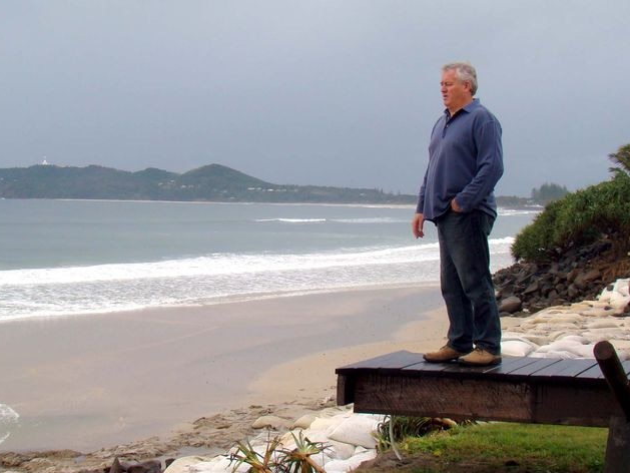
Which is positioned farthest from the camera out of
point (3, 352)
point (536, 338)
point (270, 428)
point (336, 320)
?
point (336, 320)

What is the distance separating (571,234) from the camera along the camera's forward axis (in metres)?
32.3

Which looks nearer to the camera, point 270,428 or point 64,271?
point 270,428

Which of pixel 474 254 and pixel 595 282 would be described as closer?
pixel 474 254

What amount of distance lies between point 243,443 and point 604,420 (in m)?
5.87

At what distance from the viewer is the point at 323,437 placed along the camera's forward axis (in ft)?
26.9

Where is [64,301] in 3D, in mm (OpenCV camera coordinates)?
(-7217, 1862, 25058)

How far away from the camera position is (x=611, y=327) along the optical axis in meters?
15.2

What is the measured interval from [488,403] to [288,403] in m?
7.68

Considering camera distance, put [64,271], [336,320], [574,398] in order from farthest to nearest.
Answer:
[64,271] > [336,320] > [574,398]

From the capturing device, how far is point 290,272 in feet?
122

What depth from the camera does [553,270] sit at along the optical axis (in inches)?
1192

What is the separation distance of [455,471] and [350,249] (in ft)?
167

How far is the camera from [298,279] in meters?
33.9

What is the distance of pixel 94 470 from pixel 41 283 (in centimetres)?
2220

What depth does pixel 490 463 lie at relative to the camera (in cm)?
603

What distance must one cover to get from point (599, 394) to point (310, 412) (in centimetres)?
691

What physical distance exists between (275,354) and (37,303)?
9.96 meters

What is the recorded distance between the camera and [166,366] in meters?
15.9

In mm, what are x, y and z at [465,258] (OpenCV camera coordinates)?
(987, 142, 5715)

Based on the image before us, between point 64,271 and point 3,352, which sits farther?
point 64,271

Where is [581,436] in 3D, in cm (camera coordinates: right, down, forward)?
(206, 154, 672)

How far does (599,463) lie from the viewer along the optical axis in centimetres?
581
